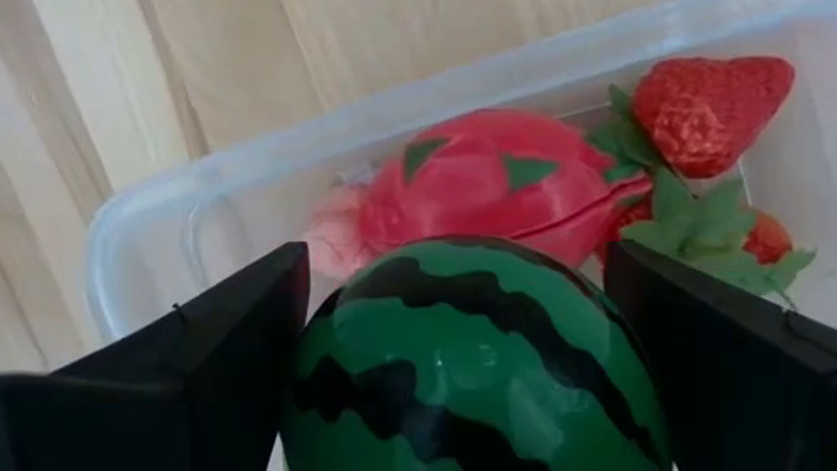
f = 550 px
### Would sliding the strawberry at (714, 112) rightward in the image start closing the horizontal gap to the green striped watermelon ball?
(1) no
(2) yes
1

### Is the green striped watermelon ball the wrong answer to 'which is more to the right in this image, the green striped watermelon ball or the strawberry at (714, 112)?'
(1) no
(2) yes
2

### A robot must accept the correct claim about distance to the camera. Which does it accept: the strawberry at (714, 112) is nearer or the green striped watermelon ball is nearer?
(1) the green striped watermelon ball is nearer
(2) the strawberry is nearer
1

### When rendering a z-buffer whose values increase with distance from the camera, which has the larger value, the strawberry at (714, 112) or the green striped watermelon ball?
(1) the green striped watermelon ball
(2) the strawberry
2

